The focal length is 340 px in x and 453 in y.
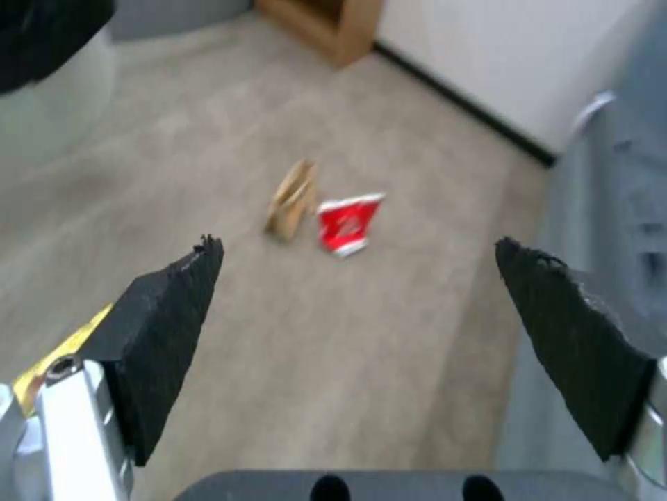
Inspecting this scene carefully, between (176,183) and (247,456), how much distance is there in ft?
1.54

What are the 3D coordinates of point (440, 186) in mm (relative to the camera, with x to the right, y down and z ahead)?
(321, -151, 1033)

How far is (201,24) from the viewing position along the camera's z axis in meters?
1.16

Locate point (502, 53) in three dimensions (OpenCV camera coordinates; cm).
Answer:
(63.0, -55.9, 126.5)

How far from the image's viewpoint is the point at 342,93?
3.912 feet

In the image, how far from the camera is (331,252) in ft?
2.45

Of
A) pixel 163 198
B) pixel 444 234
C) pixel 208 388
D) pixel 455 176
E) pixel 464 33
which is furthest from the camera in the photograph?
pixel 464 33

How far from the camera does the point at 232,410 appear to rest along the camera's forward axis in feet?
1.66

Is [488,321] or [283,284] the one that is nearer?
[283,284]

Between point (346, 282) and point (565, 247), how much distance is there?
0.42 m

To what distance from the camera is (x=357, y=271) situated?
73.9 cm

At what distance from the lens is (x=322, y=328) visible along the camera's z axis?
2.068ft

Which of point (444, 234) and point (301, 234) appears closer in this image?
point (301, 234)

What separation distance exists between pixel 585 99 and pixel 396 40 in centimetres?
73.0

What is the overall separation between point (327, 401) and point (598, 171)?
0.62 m

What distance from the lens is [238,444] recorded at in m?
0.48

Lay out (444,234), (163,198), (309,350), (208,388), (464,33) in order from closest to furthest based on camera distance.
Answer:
1. (208,388)
2. (309,350)
3. (163,198)
4. (444,234)
5. (464,33)

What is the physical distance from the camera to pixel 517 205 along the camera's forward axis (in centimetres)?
110.1

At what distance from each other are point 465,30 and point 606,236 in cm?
102.1

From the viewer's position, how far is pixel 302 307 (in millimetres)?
643

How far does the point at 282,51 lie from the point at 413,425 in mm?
1077

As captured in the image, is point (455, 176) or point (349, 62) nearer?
point (455, 176)

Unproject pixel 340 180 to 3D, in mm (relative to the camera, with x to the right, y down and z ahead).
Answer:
(15, -143, 903)
